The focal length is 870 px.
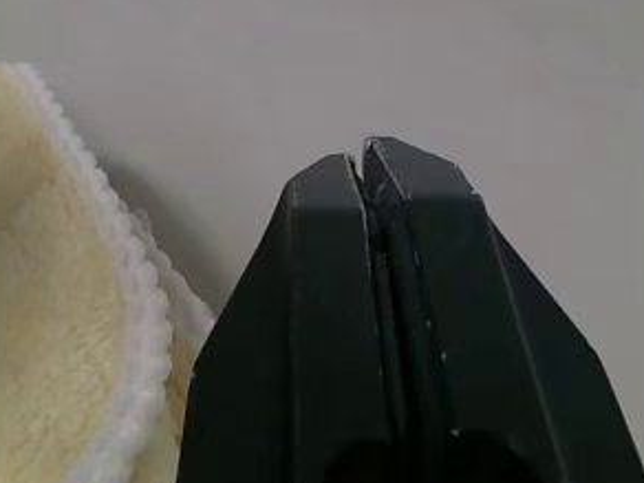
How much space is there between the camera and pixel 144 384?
0.489 ft

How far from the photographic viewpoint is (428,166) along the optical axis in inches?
3.36

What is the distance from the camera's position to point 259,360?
0.067 meters

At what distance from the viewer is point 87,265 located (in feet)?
0.553

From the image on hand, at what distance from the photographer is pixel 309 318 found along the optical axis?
2.63 inches

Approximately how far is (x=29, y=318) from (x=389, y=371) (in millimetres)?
124

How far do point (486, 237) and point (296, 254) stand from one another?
0.053ft

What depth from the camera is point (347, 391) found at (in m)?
0.063

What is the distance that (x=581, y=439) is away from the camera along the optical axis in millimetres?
63

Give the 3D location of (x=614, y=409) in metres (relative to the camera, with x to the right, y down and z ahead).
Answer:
(0.021, 0.012, 0.067)

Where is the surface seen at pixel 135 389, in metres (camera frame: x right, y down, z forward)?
(-0.031, 0.024, 0.148)

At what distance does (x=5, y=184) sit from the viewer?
192mm

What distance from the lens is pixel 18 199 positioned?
7.44 inches

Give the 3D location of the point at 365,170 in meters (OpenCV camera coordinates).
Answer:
(0.004, -0.007, 0.089)

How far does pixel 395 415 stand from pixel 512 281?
1.6 centimetres
